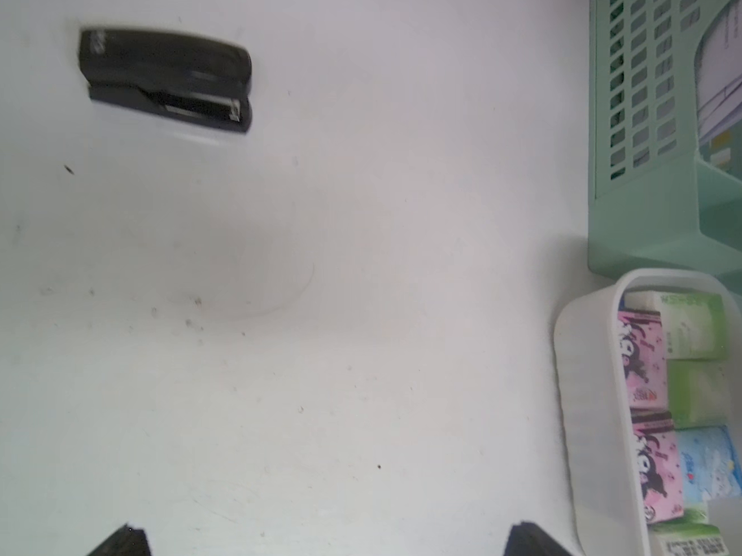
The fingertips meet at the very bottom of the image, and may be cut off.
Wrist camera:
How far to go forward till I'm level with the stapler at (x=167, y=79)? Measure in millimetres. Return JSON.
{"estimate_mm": 215}
